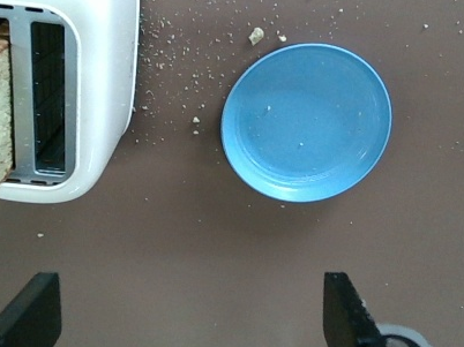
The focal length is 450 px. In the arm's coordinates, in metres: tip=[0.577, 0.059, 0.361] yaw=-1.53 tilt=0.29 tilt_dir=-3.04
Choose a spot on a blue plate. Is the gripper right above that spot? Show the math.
Blue plate: pixel (307, 121)
Going straight down, the gripper lands at: (206, 48)
Gap right in the picture: about 0.118 m
Gap up in the picture: about -0.091 m
Picture right, in the arm's axes = (cos(yaw), sin(yaw)) = (cos(-1.53), sin(-1.53)) = (0.041, -0.999)
Picture up, in the arm's axes = (-sin(yaw), cos(yaw)) = (0.999, 0.041)
Move = gap right * picture right + gap up * picture up = 0.118 * (0.041, -0.999) + (-0.091) * (0.999, 0.041) = (-0.086, -0.122) m
Target = tip + move = (0.577, 0.059) + (-0.086, -0.122) = (0.491, -0.063) m
Distance to move = sqrt((-0.086)^2 + (-0.122)^2) = 0.149 m
Lined up (within 0.02 m)? 0.149 >= 0.02, so no
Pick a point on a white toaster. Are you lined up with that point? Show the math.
White toaster: pixel (97, 17)
Going straight down, the gripper lands at: (206, 48)
Gap right in the picture: about -0.077 m
Gap up in the picture: about 0.063 m
Picture right, in the arm's axes = (cos(yaw), sin(yaw)) = (cos(-1.53), sin(-1.53)) = (0.041, -0.999)
Picture up, in the arm's axes = (-sin(yaw), cos(yaw)) = (0.999, 0.041)
Move = gap right * picture right + gap up * picture up = -0.077 * (0.041, -0.999) + 0.063 * (0.999, 0.041) = (0.060, 0.080) m
Target = tip + move = (0.577, 0.059) + (0.060, 0.080) = (0.637, 0.139) m
Distance to move = sqrt(0.060^2 + 0.080^2) = 0.100 m
Lined up (within 0.02 m)? 0.100 >= 0.02, so no
